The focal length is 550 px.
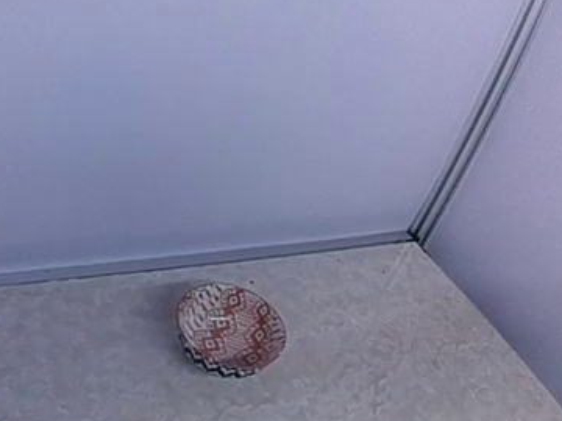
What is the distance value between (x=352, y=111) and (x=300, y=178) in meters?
0.117

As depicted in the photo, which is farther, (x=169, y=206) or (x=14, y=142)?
(x=169, y=206)

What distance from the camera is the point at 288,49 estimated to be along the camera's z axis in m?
0.614

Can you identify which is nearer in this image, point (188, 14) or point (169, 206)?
point (188, 14)

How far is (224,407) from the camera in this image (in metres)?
0.532

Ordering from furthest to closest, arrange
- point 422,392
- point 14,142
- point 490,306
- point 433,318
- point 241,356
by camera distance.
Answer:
point 490,306, point 433,318, point 422,392, point 241,356, point 14,142

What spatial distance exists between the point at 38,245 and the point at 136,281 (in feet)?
0.410

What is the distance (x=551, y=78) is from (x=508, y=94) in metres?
0.088

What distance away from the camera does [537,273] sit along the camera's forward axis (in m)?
0.834

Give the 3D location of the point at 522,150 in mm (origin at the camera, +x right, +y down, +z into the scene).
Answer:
(399, -101, 851)

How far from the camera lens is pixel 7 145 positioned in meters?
0.496

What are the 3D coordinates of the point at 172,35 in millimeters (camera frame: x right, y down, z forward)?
(-105, -176, 525)

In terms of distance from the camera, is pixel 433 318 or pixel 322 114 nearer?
pixel 322 114

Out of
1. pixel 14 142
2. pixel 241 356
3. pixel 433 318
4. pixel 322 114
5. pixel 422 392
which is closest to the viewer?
pixel 14 142

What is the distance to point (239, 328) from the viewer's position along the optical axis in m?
0.605

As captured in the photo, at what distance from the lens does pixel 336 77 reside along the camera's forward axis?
68.1 cm

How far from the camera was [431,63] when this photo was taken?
0.760m

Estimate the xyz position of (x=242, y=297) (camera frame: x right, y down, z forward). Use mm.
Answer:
(-42, 96, 608)

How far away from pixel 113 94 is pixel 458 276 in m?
0.701

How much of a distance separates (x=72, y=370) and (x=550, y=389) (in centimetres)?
73.4

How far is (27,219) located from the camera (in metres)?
0.563

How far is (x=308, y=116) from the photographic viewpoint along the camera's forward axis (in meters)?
0.699

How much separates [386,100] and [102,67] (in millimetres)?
409
